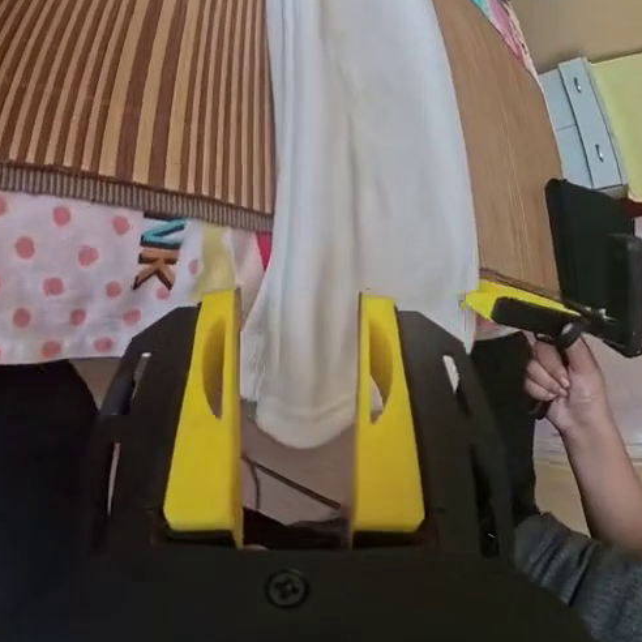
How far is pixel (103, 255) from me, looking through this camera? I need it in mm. 201
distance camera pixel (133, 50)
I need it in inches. 7.7
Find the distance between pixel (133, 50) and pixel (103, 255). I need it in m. 0.153
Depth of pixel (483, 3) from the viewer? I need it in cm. 99.4
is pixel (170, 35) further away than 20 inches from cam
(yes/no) no
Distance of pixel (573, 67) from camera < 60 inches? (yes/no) no
